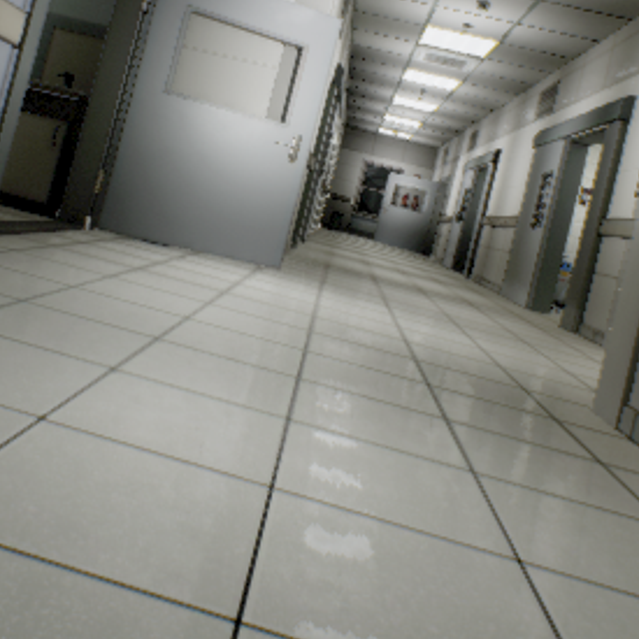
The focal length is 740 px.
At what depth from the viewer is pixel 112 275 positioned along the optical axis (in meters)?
3.63

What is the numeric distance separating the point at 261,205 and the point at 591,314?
349cm

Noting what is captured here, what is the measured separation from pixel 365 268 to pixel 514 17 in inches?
136

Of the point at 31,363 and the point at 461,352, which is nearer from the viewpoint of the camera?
the point at 31,363

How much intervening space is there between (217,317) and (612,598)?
6.73ft

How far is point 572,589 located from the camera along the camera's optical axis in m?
1.55

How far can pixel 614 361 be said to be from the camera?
11.0 ft

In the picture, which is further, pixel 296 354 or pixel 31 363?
pixel 296 354

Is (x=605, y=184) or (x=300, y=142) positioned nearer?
(x=300, y=142)

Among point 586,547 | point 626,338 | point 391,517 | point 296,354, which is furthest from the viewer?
point 626,338

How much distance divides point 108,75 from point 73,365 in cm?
366

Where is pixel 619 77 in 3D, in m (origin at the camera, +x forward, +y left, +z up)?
(7.72, -3.16, 2.59)

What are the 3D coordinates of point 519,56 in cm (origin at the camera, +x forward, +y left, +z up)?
(1003, -278, 369)

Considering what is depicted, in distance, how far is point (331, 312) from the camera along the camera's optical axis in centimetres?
441

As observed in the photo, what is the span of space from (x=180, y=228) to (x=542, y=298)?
5.34 meters

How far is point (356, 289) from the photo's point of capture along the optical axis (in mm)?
6205

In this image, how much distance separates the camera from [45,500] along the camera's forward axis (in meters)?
1.27

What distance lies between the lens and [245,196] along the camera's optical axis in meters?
5.56

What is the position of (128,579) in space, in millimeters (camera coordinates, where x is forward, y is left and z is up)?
(1125, 272, -350)

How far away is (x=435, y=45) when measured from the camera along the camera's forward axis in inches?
410

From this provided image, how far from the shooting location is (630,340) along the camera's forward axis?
322cm

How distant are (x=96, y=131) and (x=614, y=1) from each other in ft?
17.4

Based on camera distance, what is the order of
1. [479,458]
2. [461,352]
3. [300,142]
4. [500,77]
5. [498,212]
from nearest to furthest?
1. [479,458]
2. [461,352]
3. [300,142]
4. [500,77]
5. [498,212]
